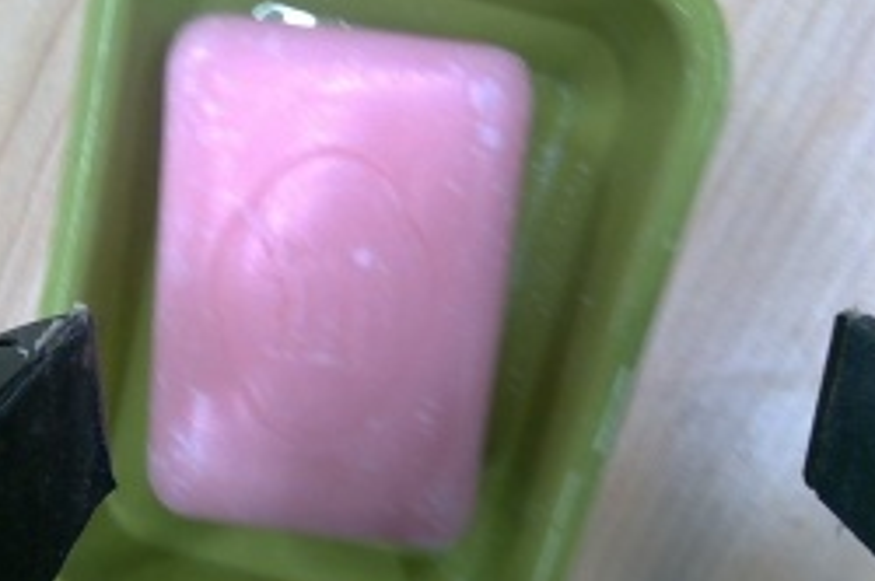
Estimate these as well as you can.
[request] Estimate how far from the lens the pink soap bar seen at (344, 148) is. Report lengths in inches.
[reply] Depth: 4 inches.
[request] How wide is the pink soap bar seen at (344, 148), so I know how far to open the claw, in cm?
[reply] It's about 5 centimetres across.
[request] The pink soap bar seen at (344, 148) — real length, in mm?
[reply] About 75 millimetres.
